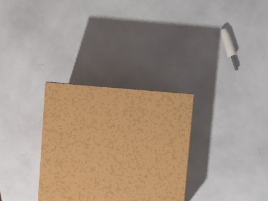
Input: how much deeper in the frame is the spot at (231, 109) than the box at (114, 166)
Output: ~72 mm
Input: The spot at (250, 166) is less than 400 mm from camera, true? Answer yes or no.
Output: Yes
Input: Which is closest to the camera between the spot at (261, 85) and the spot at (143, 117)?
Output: The spot at (143, 117)
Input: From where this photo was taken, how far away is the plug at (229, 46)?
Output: ~306 mm
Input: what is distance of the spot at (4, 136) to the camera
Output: ~320 mm
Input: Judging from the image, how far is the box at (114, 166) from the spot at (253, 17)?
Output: ~238 mm
